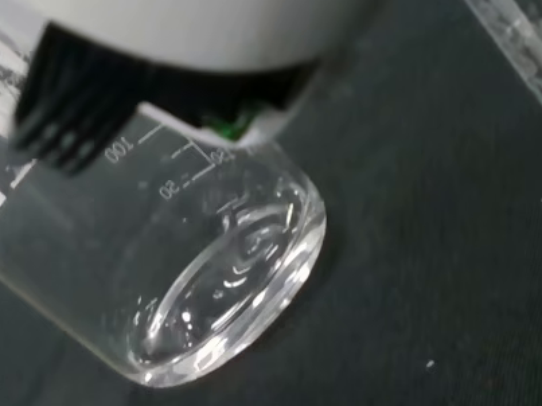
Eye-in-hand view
Range to pixel <470, 336>?
A. 0.126 m
B. 0.238 m
A. 0.126 m

quick check: pixel <517, 295> or pixel <153, 311> closer to cam?
A. pixel <153, 311>
B. pixel <517, 295>
B. pixel <517, 295>

I'd like the distance from the camera to pixel <30, 293>.
A. 0.190 m
B. 0.088 m
A. 0.190 m

What's the 3D distance pixel <186, 328> to pixel <153, 311>?
A. 0.033 m
B. 0.019 m
B. 0.019 m

Say the depth of pixel <207, 323>.
A. 0.186 m
B. 0.332 m
A. 0.186 m

If you stretched a string from pixel <394, 223> straight to pixel <30, 293>, how long would it be?
A. 0.084 m
B. 0.046 m
A. 0.084 m

If you measured straight from pixel <517, 295> to pixel <207, 323> with a ruler, what would you get?
A. 0.017 m
B. 0.038 m
C. 0.081 m
D. 0.175 m
C. 0.081 m

Give me the depth of pixel <394, 223>.
A. 0.095 m
B. 0.166 m
B. 0.166 m

